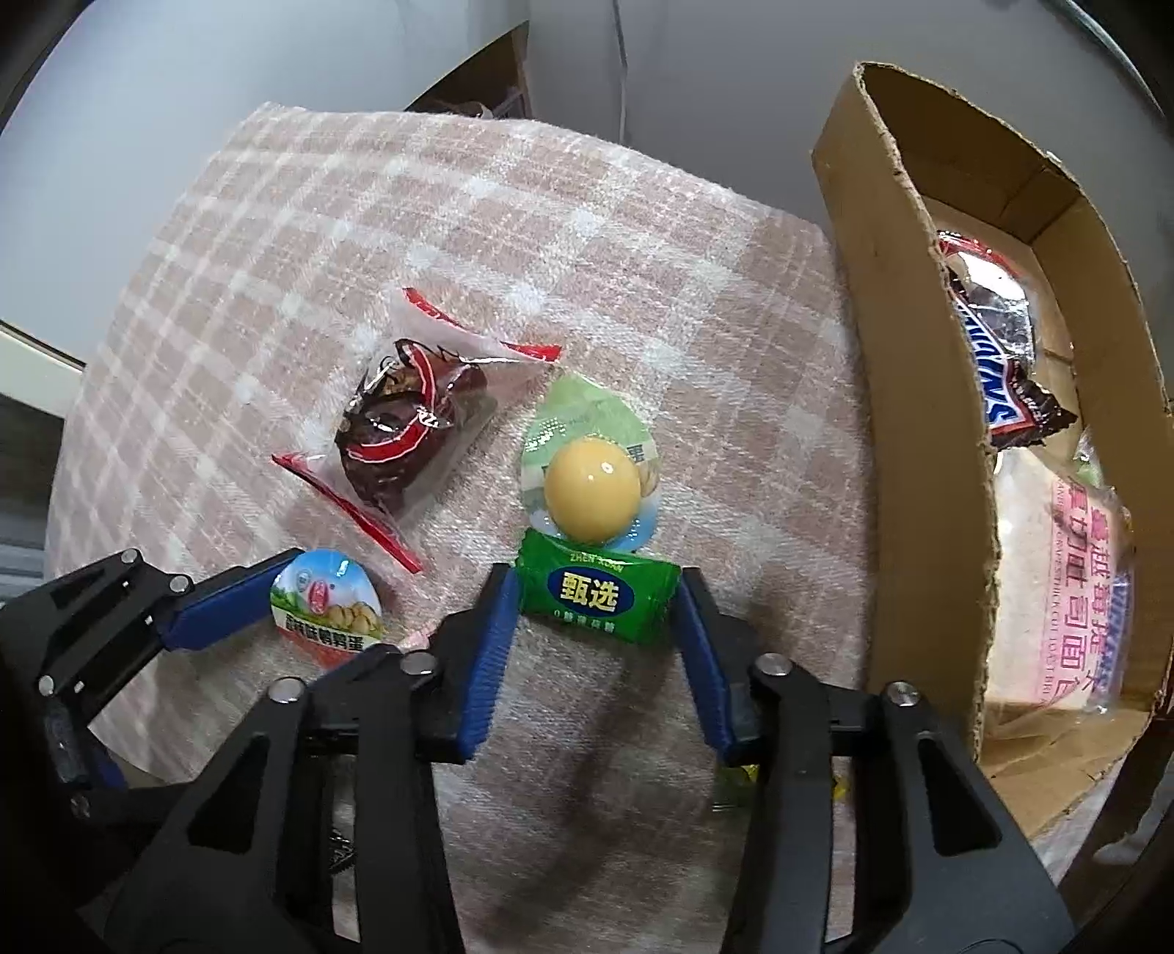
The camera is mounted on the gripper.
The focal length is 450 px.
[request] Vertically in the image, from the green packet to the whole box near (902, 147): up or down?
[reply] up
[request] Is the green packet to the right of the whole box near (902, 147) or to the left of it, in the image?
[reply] left
